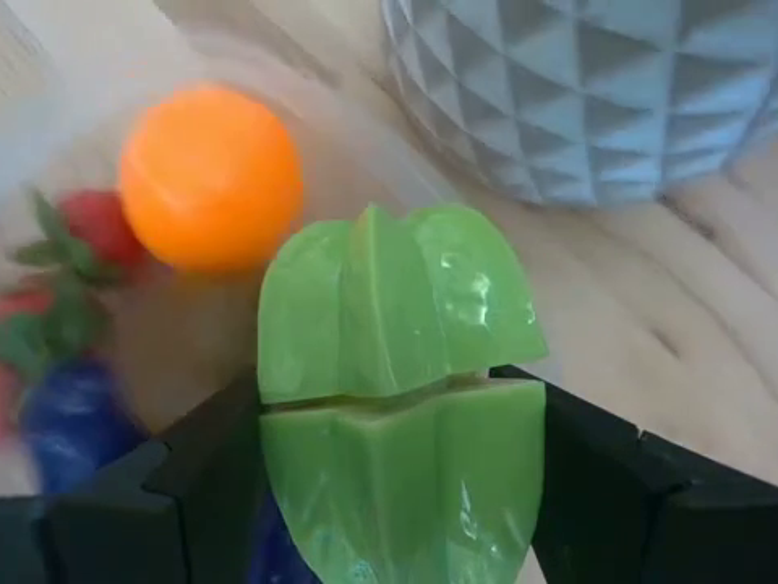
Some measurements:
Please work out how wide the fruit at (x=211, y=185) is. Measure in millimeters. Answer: 49
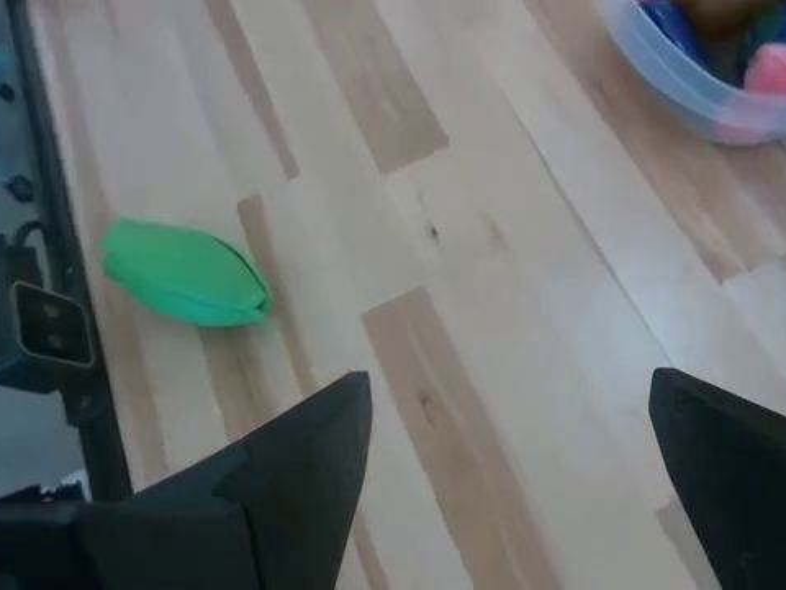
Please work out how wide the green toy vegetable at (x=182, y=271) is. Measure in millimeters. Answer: 47
